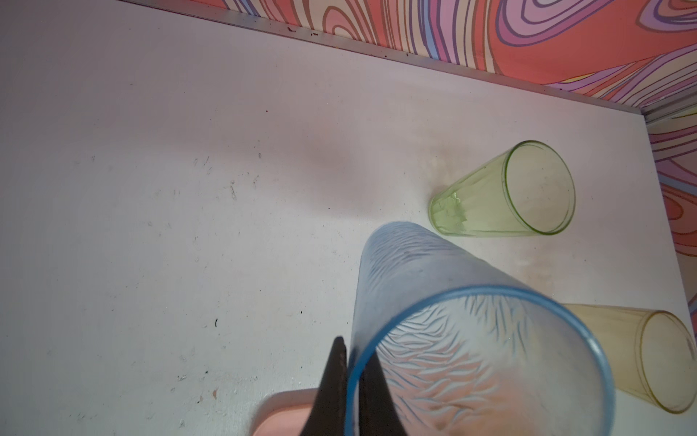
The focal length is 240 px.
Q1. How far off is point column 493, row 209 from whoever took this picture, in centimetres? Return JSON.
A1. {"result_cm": 22.9}

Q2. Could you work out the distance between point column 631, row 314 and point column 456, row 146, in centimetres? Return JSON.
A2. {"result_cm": 26.1}

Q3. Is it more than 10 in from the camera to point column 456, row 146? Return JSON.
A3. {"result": true}

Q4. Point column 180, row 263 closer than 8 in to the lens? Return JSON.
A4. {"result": false}

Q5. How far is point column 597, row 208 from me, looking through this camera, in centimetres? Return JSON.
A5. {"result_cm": 44.0}

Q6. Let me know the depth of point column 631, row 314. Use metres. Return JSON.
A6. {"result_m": 0.241}

